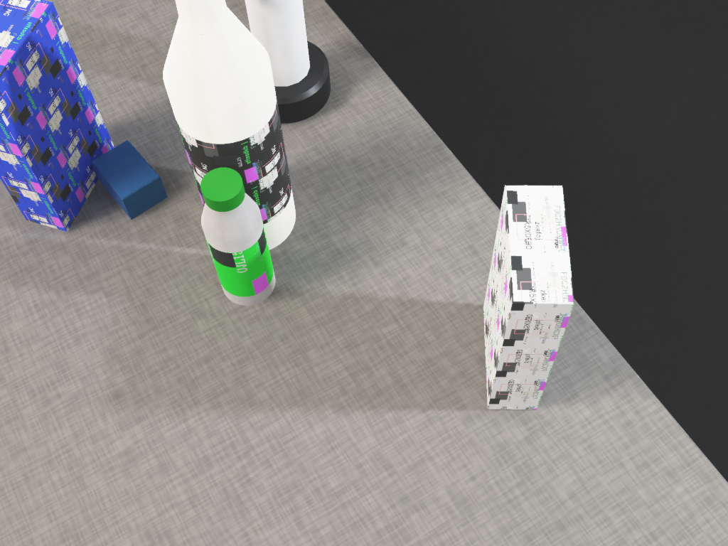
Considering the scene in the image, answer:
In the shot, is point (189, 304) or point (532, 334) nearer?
point (532, 334)

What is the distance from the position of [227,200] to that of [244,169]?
50 millimetres

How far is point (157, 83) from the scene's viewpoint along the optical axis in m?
0.88

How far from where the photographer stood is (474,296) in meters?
0.75

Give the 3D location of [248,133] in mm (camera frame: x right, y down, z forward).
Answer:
(-83, -100, 644)

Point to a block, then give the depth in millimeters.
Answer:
[129, 179], 779 millimeters

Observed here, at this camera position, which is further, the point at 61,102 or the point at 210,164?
the point at 61,102

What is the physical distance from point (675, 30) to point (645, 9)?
0.277 feet

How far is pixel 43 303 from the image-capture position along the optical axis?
29.76 inches

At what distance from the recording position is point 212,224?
2.159ft

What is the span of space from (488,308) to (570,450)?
0.12 meters

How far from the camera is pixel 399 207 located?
79.5 centimetres

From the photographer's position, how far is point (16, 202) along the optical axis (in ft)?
2.54

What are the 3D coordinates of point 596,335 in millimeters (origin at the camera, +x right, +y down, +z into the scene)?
(188, 50, 725)

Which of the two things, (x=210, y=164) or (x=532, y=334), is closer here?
(x=532, y=334)

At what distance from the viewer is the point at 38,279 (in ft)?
2.52

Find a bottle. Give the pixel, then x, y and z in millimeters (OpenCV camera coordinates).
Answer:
(236,238), at (-94, -25, 664)

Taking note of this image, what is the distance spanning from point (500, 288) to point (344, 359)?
0.16m

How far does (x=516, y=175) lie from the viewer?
68.85 inches
